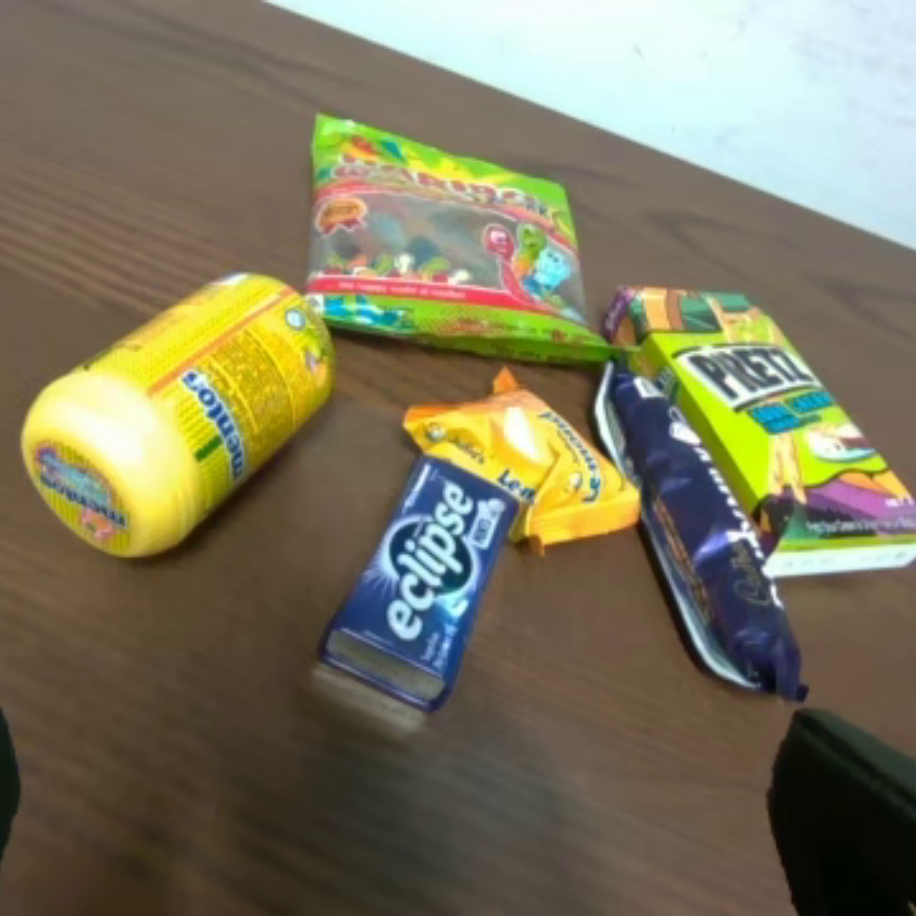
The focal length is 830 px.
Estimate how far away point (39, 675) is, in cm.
22.4
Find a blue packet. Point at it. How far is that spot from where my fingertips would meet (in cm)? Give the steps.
Where the fingertips would meet: at (379, 751), depth ≈ 9.5 cm
Blue packet: at (395, 637), depth ≈ 23.3 cm
Forward = object depth - fingertip depth = 23.3 - 9.5 = 13.8 cm
Right of the fingertips ≈ 0.3 cm
Down from the fingertips ≈ 1.6 cm
Total distance = sqrt(forward^2 + right^2 + down^2) = sqrt(13.8^2 + 0.3^2 + 1.6^2) = 13.9 cm
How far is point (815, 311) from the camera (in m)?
0.471
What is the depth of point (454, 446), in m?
0.290
